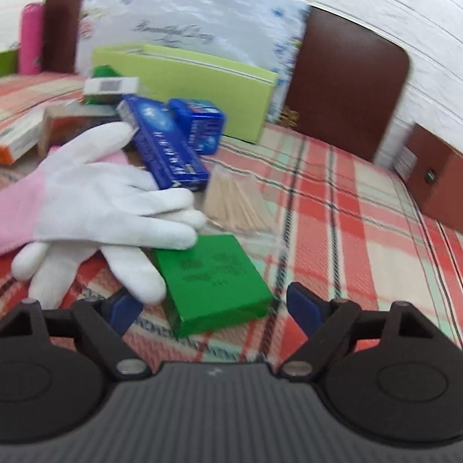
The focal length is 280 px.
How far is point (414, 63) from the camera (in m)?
0.376
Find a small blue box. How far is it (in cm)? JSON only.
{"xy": [199, 120], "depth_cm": 29.7}
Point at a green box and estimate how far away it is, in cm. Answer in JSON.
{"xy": [216, 288], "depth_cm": 14.2}
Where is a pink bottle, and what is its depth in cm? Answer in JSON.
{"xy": [32, 17], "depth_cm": 44.6}
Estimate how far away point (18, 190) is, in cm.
17.6
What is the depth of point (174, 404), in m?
0.045
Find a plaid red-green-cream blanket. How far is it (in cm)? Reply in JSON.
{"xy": [358, 238], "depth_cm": 26.9}
